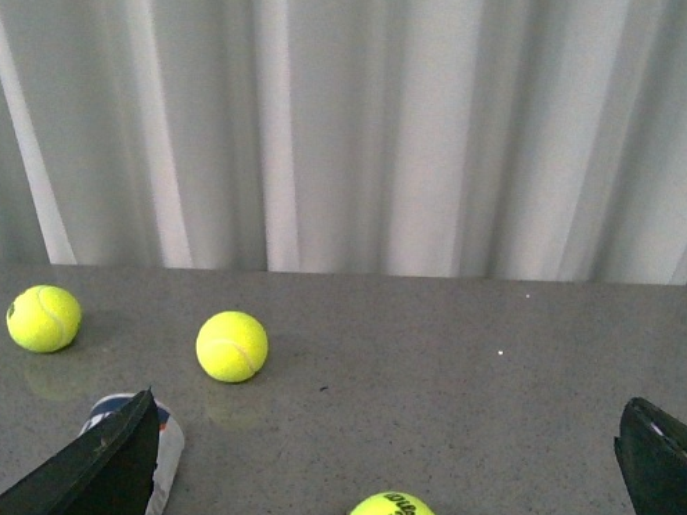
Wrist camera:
The vector from the surface at column 301, row 245 to the can at pixel column 171, row 449 has a length of 0.341 m.
The surface at column 378, row 129 lies at a distance from the surface at column 478, row 356 of about 0.293 m.
The can at pixel column 171, row 449 lies at roughly 0.431 m from the camera.
Seen from the camera, the surface at column 492, row 414 lies at a depth of 0.497 m.
The surface at column 172, row 180 is at a depth of 0.675 m.
